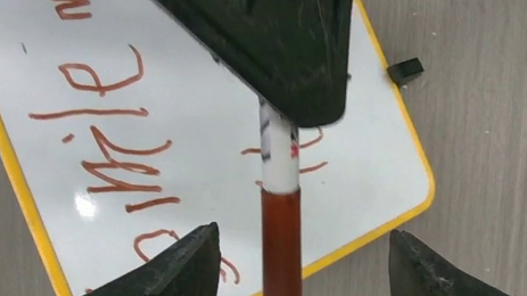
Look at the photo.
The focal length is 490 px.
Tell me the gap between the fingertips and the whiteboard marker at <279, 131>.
4.1 cm, roughly.
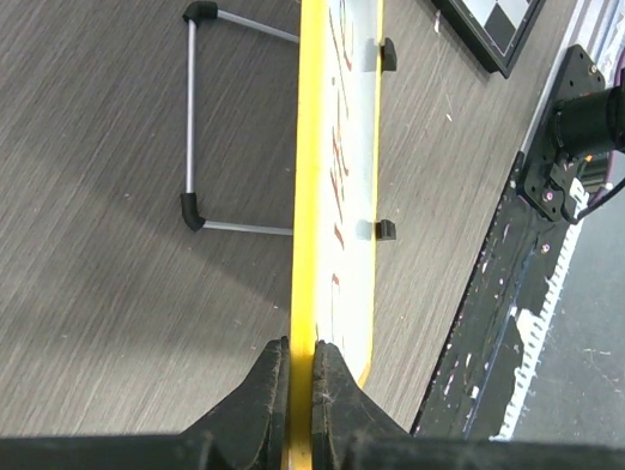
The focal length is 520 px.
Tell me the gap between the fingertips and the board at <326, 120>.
6.5 cm, roughly.
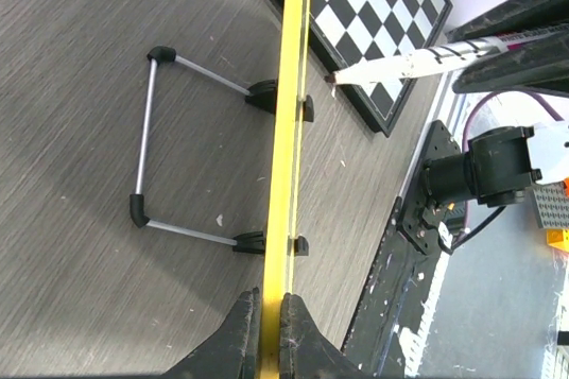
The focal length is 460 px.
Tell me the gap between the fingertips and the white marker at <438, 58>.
11.1 cm, roughly.
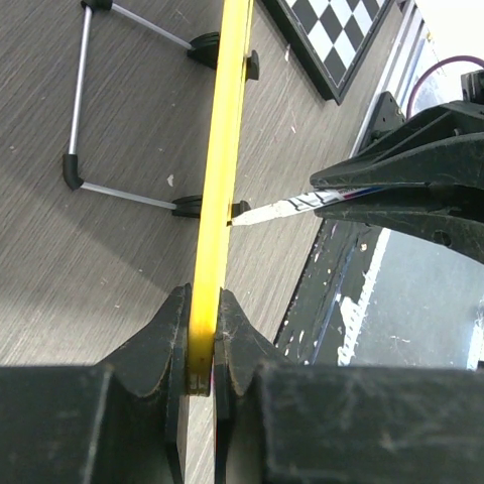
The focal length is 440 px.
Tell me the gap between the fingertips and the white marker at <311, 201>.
12.5 cm, roughly.
